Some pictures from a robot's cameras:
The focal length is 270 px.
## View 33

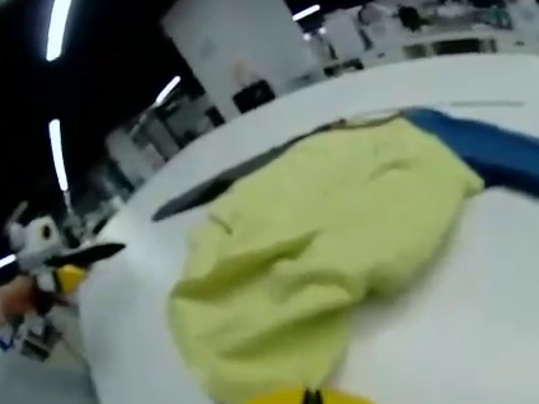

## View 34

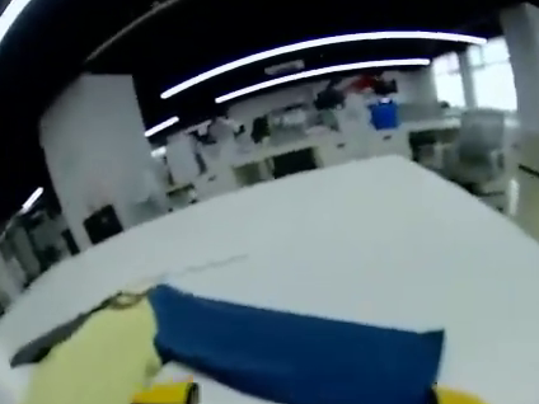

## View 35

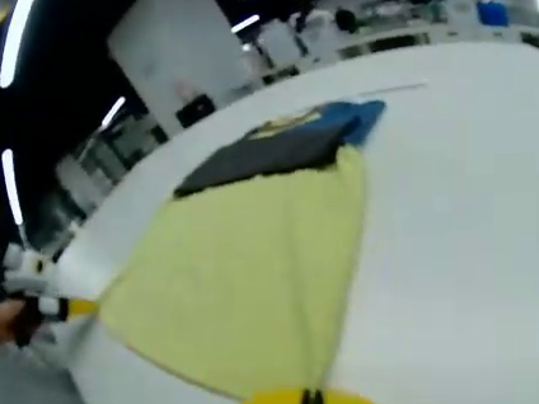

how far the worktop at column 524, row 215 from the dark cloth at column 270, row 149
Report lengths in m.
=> 0.314 m.
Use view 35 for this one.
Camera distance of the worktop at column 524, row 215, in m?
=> 0.113 m.
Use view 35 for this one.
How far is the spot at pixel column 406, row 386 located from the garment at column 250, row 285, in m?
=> 0.127 m.
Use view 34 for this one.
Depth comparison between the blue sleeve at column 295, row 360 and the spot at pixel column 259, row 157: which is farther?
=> The spot at pixel column 259, row 157.
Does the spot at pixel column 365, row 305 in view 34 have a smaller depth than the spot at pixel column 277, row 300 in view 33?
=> No.
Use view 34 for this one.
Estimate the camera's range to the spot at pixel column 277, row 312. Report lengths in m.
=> 0.285 m.
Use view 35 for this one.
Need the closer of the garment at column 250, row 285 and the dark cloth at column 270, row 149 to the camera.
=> The garment.
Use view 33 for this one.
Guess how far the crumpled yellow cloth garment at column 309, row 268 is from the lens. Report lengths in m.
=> 0.166 m.
